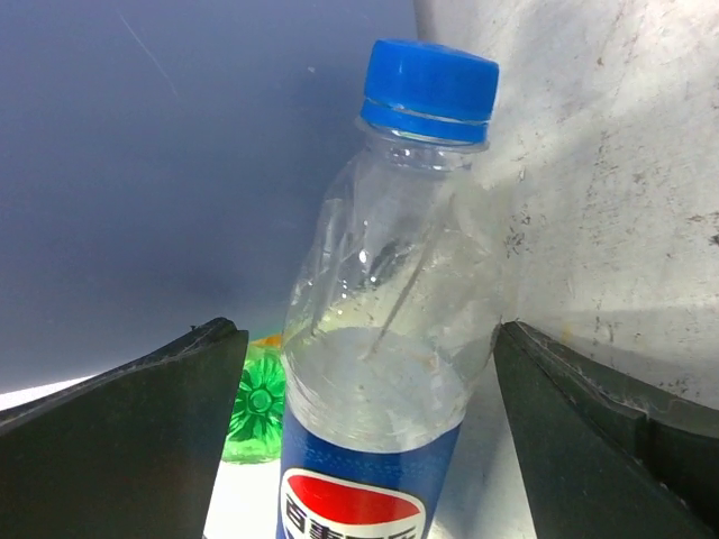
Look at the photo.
How far must you still advance to be level with the green bottle at [253, 440]? [millimetres] No need to be exact. Use a full sentence. Ignoring sideways offset, the green bottle at [253, 440] is ahead of the fingertips along the approach axis by 6 mm.
What distance separates the blue-labelled bottle at [392, 322] from the camera? [millimetres] No need to be exact. Use a full sentence. The distance from the camera to the blue-labelled bottle at [392, 322] is 116 mm.
so is the green bottle at [253, 440] left of the tool tip or what Yep
